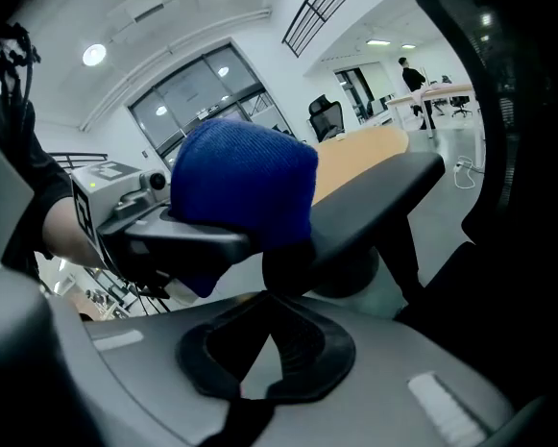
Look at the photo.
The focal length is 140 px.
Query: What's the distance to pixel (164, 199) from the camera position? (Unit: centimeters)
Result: That's 13.7cm.
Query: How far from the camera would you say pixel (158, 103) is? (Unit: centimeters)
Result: About 259.3cm.
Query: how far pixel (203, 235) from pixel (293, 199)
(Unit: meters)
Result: Around 0.073m.
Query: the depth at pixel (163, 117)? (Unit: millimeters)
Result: 2806mm.
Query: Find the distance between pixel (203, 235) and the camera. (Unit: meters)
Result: Close to 0.102m.
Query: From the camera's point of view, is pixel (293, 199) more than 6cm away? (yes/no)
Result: yes
